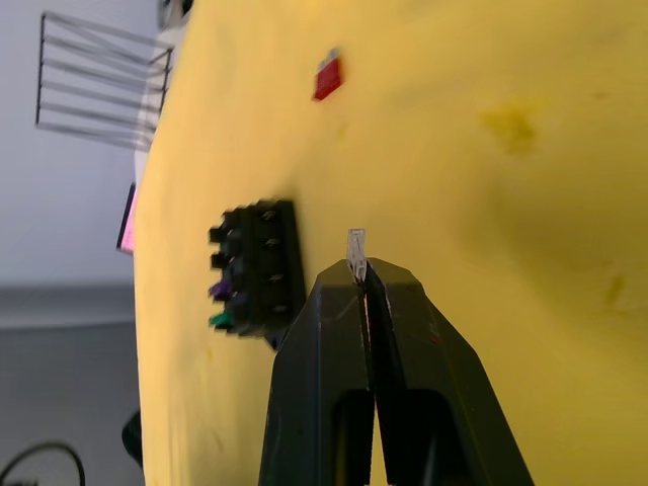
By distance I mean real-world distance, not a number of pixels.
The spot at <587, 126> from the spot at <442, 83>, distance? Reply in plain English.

approx 48 millimeters

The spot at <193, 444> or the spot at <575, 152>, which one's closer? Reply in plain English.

The spot at <575, 152>, it seems.

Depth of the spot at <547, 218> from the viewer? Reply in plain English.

Roughly 98 millimeters from the viewpoint.

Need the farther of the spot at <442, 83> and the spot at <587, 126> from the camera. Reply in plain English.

It's the spot at <442, 83>.

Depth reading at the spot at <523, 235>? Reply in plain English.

Looks like 102 millimeters.

